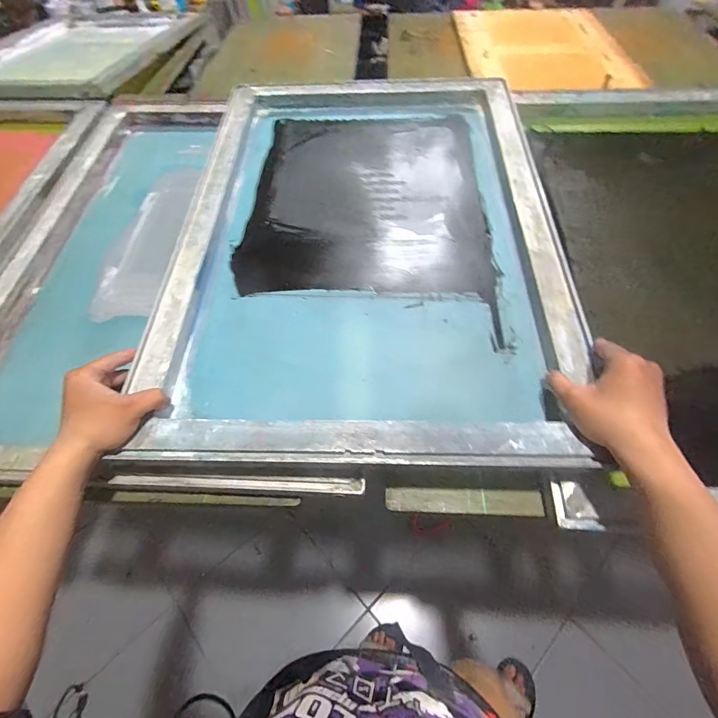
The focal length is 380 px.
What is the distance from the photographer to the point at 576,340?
1.298ft

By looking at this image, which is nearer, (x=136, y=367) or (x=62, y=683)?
(x=136, y=367)

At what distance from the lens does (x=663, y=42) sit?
1075 millimetres

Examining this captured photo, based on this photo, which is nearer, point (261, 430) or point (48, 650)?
point (261, 430)

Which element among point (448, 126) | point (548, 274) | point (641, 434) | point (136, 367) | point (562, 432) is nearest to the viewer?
point (641, 434)

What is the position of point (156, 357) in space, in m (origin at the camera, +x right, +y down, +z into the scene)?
(-0.214, -0.002, 0.405)

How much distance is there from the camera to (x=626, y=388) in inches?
12.48

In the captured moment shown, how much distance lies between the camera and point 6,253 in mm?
540

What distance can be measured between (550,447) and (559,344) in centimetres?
11.4

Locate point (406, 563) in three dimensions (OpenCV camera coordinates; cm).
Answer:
(14.7, 63.8, 119.6)

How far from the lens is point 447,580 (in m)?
1.140

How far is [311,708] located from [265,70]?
1.304 m

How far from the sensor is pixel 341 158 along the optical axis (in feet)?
1.999

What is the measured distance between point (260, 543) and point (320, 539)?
0.194m

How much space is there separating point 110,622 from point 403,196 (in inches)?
53.57

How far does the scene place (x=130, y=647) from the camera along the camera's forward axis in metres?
1.071

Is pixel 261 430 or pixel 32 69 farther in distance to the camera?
pixel 32 69

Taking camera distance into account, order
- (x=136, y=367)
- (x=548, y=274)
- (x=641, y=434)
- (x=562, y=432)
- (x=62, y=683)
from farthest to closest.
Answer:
1. (x=62, y=683)
2. (x=548, y=274)
3. (x=136, y=367)
4. (x=562, y=432)
5. (x=641, y=434)

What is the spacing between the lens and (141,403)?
351 mm

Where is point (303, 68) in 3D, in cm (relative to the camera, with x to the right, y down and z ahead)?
(-15.0, -78.4, 103.5)

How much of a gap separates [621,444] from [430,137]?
0.544 metres

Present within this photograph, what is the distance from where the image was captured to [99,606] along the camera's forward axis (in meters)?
1.101

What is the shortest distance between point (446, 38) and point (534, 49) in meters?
0.243
